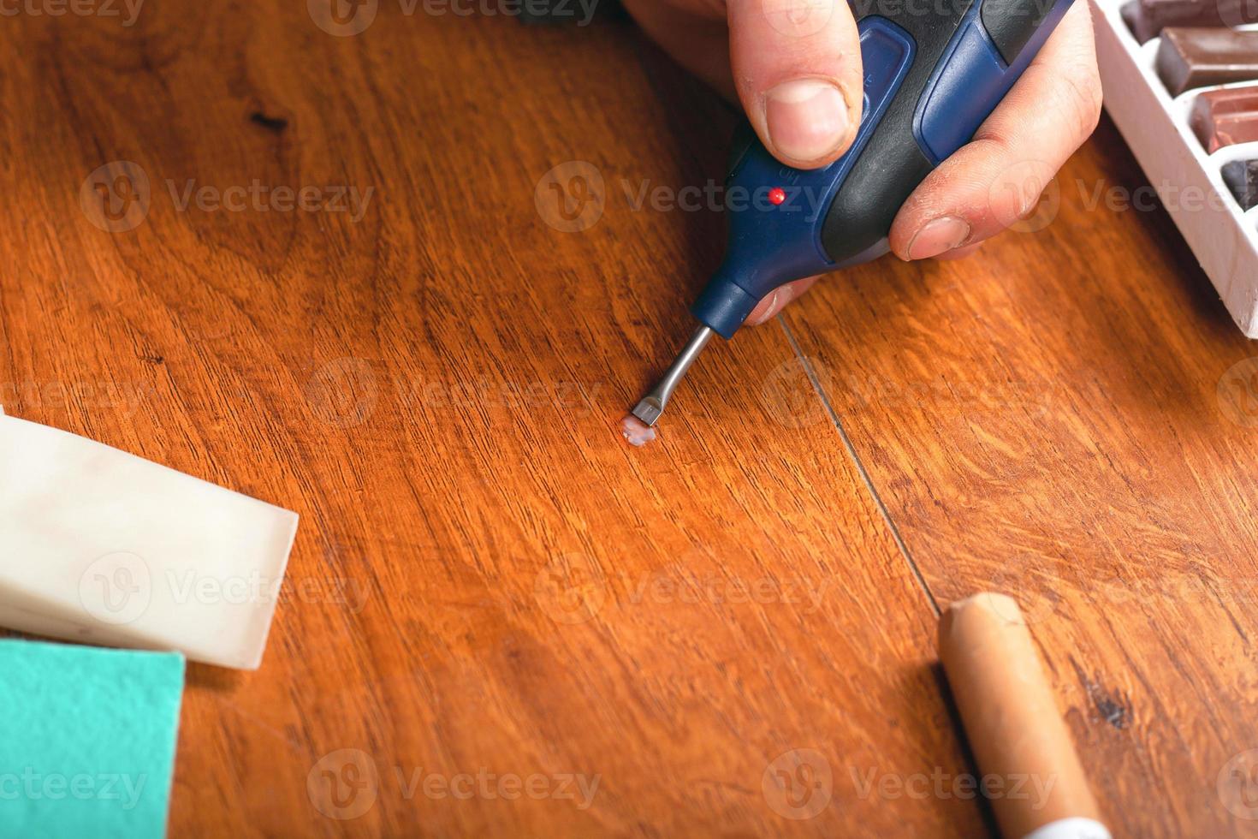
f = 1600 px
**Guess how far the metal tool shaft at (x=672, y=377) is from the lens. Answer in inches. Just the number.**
11.1

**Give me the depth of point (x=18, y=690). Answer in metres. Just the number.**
0.241

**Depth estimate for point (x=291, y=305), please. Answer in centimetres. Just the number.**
29.1

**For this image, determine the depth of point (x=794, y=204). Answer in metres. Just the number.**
0.273

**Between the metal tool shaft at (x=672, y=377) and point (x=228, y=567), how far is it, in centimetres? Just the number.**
8.2

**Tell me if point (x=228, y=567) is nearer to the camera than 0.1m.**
no

